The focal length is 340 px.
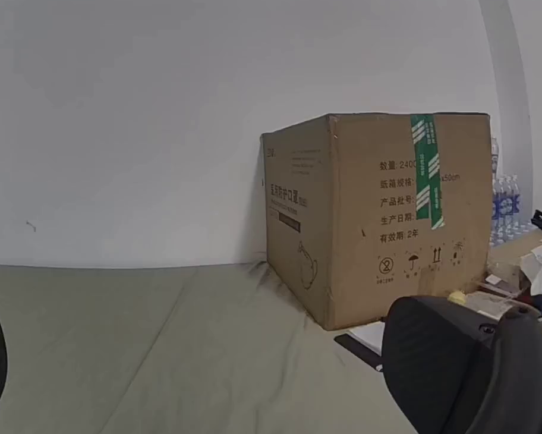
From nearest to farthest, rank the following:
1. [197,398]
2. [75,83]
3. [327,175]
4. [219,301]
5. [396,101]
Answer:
[197,398], [327,175], [219,301], [75,83], [396,101]

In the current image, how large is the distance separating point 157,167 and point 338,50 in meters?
0.897

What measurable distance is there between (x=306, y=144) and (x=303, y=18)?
75.2 centimetres

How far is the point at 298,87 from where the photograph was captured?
1289 mm

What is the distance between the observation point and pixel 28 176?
3.451 ft

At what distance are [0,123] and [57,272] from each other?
0.637 metres

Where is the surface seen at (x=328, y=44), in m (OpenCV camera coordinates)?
(0.273, -0.702, 1.297)

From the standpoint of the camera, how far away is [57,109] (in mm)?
1044

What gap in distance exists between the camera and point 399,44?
1.391 m

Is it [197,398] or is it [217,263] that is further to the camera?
[217,263]

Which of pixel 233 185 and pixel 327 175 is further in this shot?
pixel 233 185

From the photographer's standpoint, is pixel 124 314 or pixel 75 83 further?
pixel 75 83

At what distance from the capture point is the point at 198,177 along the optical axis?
48.75 inches

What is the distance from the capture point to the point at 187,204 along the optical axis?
1243 mm

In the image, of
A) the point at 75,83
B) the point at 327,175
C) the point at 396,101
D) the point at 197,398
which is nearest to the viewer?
the point at 197,398

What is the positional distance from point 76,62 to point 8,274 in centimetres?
85.6

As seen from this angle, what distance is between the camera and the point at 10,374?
0.471 meters

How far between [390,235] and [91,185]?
1.016 m

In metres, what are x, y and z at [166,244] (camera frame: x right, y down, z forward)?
(-0.391, 0.110, 1.244)

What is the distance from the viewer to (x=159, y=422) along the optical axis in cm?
45.5

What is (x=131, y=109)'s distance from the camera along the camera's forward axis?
3.698 feet

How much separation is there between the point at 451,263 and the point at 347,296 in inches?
12.65

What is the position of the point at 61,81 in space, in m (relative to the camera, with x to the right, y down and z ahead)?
(-0.785, -0.498, 1.029)
